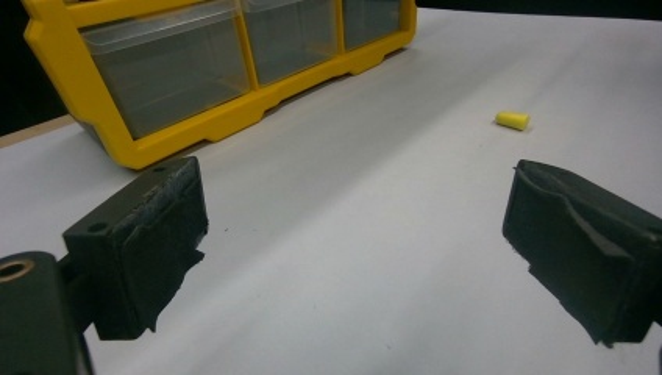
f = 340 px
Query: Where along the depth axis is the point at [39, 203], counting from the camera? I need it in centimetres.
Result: 24.8 centimetres
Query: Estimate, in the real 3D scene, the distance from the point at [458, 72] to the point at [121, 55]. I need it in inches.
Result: 13.1 inches
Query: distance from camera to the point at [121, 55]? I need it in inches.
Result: 9.1 inches
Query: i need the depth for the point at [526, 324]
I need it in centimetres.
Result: 15.1 centimetres
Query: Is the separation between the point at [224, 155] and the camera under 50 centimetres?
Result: yes
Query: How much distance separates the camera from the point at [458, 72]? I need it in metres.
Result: 0.387 metres
